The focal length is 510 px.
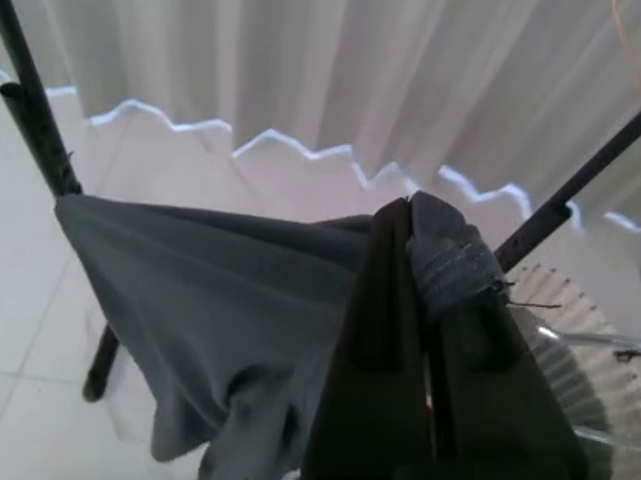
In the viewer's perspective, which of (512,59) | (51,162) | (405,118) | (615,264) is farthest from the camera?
(615,264)

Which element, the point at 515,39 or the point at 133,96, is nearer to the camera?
the point at 515,39

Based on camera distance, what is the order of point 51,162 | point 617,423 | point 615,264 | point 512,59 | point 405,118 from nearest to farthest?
point 51,162 < point 617,423 < point 512,59 < point 405,118 < point 615,264

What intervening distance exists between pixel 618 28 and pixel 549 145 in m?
0.394

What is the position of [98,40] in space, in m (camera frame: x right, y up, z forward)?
(-0.554, 0.501, 1.298)

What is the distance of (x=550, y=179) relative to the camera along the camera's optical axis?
147.9 cm

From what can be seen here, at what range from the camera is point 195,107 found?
4.752ft

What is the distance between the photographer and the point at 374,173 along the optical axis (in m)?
1.523

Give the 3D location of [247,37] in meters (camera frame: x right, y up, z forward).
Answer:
(-0.173, 0.490, 1.222)

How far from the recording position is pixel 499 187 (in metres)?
1.556

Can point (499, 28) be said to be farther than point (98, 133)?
No

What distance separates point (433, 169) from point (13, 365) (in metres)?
1.147

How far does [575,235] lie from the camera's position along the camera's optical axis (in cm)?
157.2

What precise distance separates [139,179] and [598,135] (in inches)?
49.13

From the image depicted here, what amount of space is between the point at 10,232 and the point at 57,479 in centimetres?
58.2

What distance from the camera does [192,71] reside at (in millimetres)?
1344

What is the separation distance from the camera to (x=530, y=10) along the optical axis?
1.019 m

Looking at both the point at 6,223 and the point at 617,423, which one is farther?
the point at 6,223

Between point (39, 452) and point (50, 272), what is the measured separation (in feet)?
1.305

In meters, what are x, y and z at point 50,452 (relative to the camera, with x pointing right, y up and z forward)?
(-0.545, -0.434, 1.077)

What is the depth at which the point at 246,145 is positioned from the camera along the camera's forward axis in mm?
1507

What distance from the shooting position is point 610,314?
1.477 m

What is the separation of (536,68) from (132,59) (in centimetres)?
103.7
